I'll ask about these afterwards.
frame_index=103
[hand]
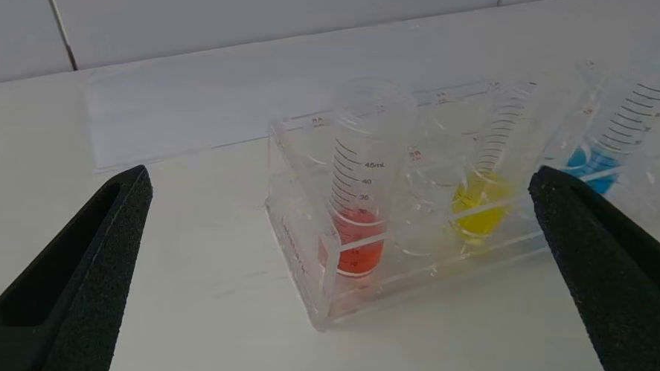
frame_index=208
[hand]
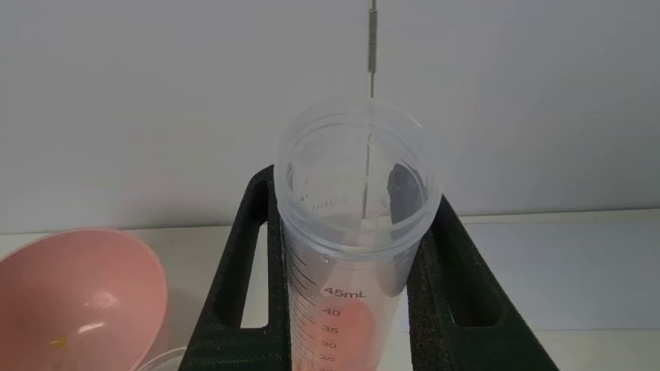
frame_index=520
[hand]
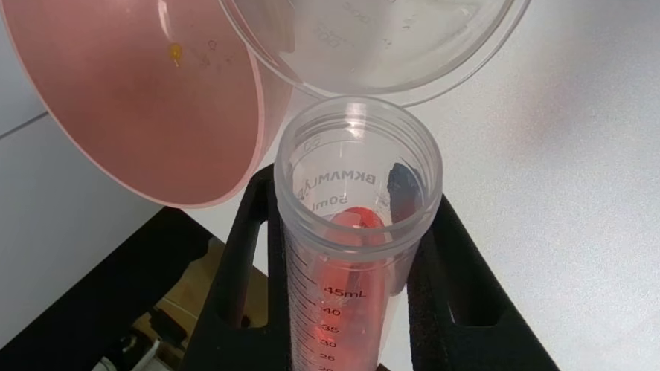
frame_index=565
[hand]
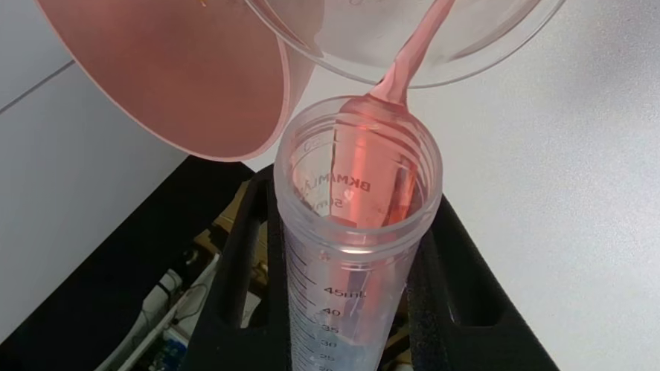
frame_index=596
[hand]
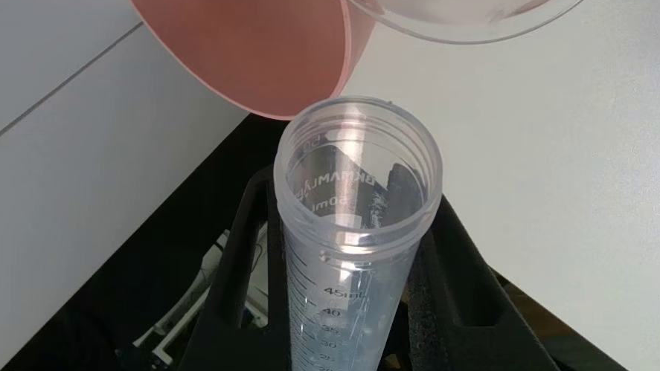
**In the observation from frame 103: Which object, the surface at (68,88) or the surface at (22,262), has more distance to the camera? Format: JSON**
{"estimate": "surface at (68,88)"}

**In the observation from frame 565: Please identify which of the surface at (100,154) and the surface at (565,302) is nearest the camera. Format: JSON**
{"estimate": "surface at (565,302)"}

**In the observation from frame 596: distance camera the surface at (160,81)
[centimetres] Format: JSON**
{"estimate_cm": 50}

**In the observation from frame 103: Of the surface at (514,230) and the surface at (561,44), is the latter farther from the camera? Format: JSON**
{"estimate": true}

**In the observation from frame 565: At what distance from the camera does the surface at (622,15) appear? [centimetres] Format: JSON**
{"estimate_cm": 18}

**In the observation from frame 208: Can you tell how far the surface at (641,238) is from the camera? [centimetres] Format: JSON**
{"estimate_cm": 42}

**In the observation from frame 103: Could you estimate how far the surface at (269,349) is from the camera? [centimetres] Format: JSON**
{"estimate_cm": 24}

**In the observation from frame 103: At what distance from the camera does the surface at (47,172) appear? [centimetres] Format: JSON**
{"estimate_cm": 30}

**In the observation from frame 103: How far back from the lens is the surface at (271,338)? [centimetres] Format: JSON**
{"estimate_cm": 24}

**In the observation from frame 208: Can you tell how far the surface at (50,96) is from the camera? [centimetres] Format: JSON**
{"estimate_cm": 34}

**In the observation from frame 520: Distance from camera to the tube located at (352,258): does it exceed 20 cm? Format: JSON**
{"estimate": false}

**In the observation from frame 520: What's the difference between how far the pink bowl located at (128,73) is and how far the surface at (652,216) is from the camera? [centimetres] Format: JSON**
{"estimate_cm": 5}

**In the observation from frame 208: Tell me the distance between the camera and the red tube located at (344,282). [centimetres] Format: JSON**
{"estimate_cm": 10}

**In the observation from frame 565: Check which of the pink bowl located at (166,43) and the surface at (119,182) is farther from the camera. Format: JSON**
{"estimate": "surface at (119,182)"}

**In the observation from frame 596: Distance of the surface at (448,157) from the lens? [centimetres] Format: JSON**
{"estimate_cm": 32}

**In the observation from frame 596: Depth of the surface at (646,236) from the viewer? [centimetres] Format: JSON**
{"estimate_cm": 27}

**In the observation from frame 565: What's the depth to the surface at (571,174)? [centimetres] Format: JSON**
{"estimate_cm": 23}

